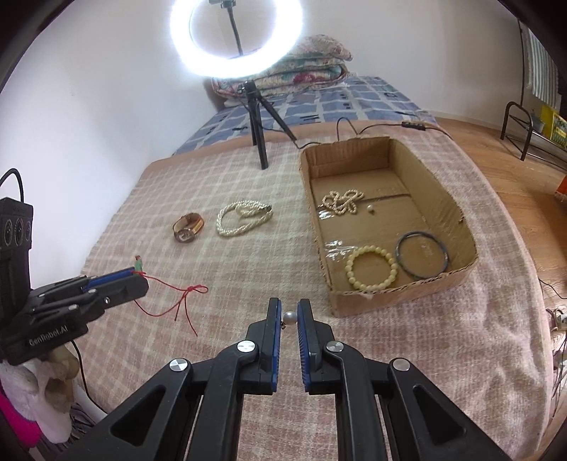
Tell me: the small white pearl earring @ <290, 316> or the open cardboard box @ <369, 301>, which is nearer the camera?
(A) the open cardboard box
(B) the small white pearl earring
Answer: (B) the small white pearl earring
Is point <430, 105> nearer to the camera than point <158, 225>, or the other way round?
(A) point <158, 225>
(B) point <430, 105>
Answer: (A) point <158, 225>
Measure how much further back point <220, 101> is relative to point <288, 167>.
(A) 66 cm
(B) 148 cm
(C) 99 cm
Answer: (A) 66 cm
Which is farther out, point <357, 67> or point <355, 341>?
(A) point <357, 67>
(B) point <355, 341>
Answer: (A) point <357, 67>
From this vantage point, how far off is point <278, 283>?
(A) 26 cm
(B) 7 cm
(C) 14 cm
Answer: (A) 26 cm
